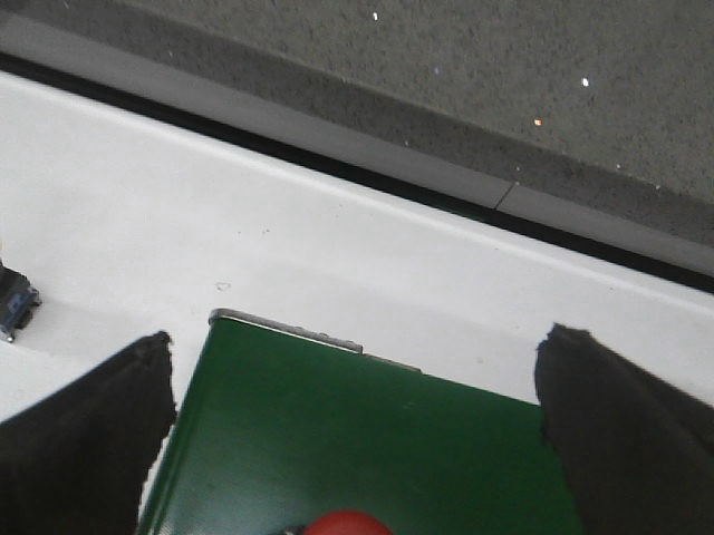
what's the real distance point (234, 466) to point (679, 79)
43.3 centimeters
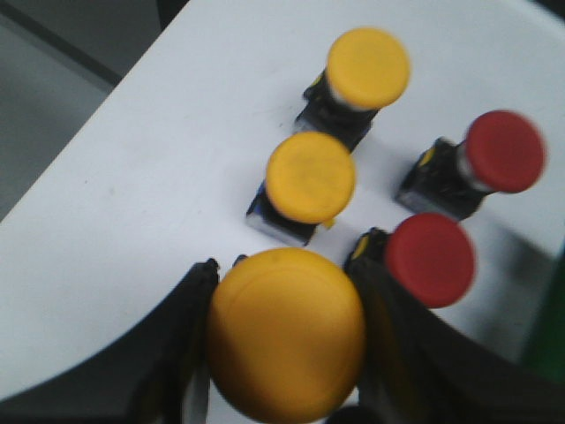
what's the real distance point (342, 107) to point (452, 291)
9.4 centimeters
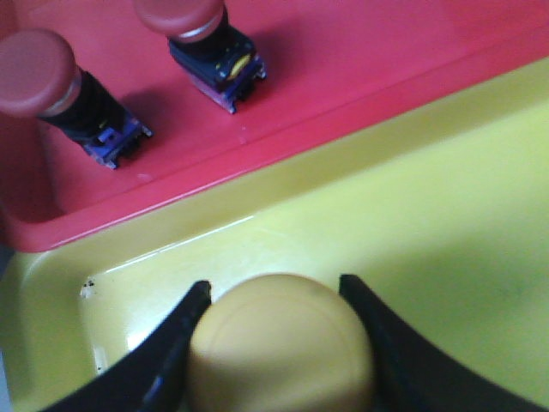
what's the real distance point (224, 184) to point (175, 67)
9.4 centimeters
